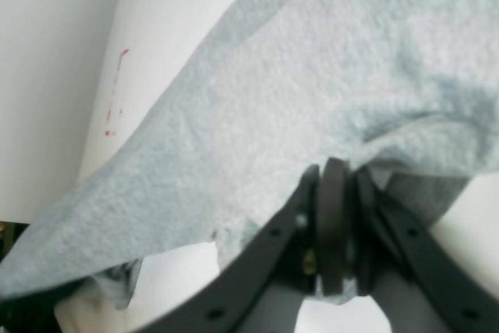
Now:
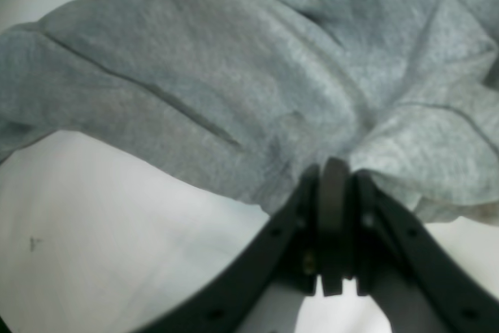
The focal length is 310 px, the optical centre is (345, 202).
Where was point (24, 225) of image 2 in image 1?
out of view
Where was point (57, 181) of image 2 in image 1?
[153, 312]
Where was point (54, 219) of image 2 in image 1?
out of view
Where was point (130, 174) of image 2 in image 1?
hidden
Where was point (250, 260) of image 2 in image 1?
on the gripper
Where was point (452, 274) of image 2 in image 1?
on the gripper
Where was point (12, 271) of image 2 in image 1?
out of view
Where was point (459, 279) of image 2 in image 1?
on the gripper
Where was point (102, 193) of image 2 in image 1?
hidden
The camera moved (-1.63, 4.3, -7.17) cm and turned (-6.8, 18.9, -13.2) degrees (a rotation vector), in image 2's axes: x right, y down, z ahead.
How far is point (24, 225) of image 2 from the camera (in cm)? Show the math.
Same point in image 1: out of view, so can't triangulate
Estimated depth: about 32.9 cm
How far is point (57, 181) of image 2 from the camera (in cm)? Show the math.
Same point in image 1: (153, 312)
Lens distortion: small
Without the rotation = (153, 312) rotated by (6.8, -18.9, 13.2) degrees = (-48, 228)
Shift in x = -48 - 57 = -105 px
Pixels from centre = -48 - 345 = -393 px
Depth = (focal length * move right - pixels from centre * move ahead) / shift = (310 * (-1.63) - (-393) * (-7.17)) / (-105) = (-505.3 - 2817.81) / (-105) = -3323.11 / (-105) = 31.6 cm
